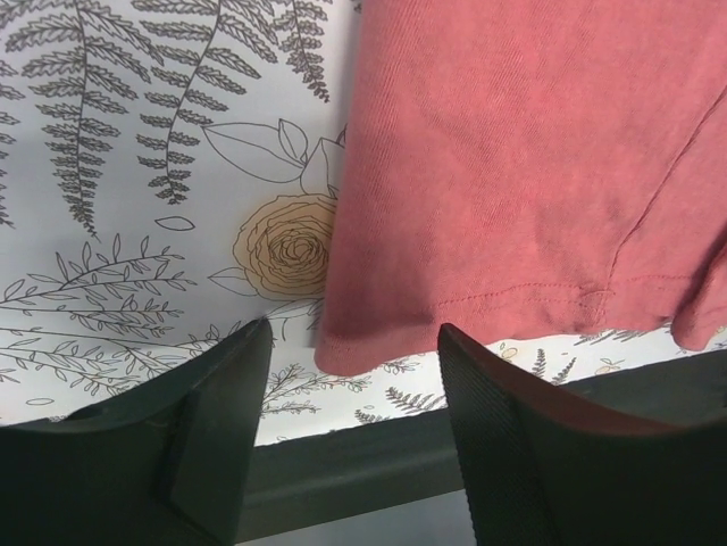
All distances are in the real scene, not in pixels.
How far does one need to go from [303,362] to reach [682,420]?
309mm

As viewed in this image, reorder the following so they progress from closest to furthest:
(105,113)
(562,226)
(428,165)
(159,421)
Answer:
(159,421) → (105,113) → (428,165) → (562,226)

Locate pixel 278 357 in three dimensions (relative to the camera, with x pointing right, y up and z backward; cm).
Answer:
(-2.8, -3.0, -16.4)

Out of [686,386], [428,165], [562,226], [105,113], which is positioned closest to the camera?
[105,113]

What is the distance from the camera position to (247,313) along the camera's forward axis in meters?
0.144

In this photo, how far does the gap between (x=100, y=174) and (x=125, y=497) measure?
0.073 m

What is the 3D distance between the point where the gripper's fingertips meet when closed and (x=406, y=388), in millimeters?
65

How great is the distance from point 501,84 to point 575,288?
3.42 inches

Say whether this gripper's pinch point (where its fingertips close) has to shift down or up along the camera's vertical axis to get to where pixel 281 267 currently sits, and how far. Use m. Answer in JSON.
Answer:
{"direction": "up", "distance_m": 0.021}

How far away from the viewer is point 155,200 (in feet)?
0.359

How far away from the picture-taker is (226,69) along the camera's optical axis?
93 mm

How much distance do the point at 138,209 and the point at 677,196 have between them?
0.549 ft

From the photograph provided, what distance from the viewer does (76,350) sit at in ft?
0.453

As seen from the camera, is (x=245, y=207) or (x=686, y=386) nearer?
(x=245, y=207)

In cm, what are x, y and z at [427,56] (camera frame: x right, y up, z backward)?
(1.6, 4.8, -9.6)

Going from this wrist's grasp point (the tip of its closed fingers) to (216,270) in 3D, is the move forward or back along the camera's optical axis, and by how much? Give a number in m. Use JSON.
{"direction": "back", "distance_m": 0.021}

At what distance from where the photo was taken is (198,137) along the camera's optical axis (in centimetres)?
10.1

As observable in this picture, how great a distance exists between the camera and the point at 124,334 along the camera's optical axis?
0.138 meters

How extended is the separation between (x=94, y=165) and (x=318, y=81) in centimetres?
5.4

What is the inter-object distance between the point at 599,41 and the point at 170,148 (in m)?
0.105

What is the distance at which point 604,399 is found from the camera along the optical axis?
0.860 feet

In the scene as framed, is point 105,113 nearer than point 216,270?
Yes

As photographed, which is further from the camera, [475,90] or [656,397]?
[656,397]

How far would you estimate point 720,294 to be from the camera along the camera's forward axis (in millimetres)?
178

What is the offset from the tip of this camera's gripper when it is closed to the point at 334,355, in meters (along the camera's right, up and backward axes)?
(-0.006, -0.009, -0.004)

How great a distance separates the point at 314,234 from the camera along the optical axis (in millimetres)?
128

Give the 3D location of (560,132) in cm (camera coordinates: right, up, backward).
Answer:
(5.6, 4.0, -12.1)
